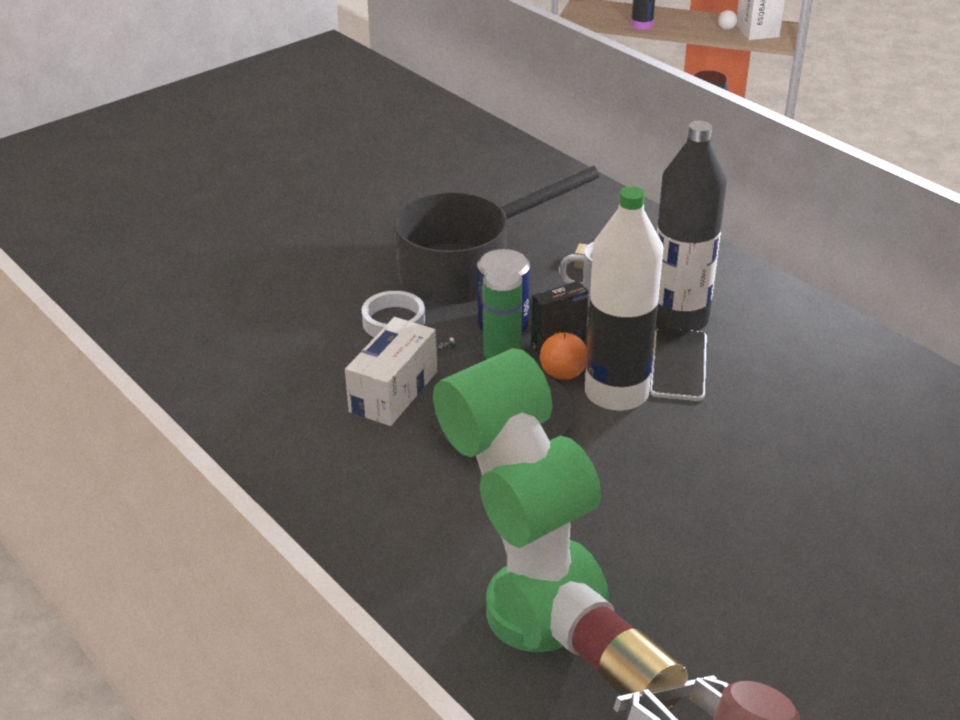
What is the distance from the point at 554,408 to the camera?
1691mm

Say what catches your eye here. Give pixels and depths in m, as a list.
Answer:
- bottle (690, 231): 1.733 m
- pot (460, 231): 2.011 m

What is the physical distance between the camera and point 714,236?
1752 mm

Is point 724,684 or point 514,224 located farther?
point 514,224

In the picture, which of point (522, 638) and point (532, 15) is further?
point (532, 15)

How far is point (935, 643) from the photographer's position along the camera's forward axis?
1391 millimetres

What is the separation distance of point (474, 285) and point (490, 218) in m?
0.137

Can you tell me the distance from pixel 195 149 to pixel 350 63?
17.11 inches

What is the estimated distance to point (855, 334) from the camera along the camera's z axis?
6.021 feet

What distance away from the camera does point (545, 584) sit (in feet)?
4.390

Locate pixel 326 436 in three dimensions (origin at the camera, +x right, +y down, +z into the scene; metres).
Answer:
(-0.202, 0.101, 1.667)

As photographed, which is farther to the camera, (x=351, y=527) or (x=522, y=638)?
(x=351, y=527)

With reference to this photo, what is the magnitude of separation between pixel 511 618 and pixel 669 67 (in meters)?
1.127

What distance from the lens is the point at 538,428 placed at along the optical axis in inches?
51.27

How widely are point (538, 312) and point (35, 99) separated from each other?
1.139 metres

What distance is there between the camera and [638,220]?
155.4 cm

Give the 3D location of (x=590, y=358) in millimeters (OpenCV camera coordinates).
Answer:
(147, -2, 1685)

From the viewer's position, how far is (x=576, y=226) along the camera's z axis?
6.793ft
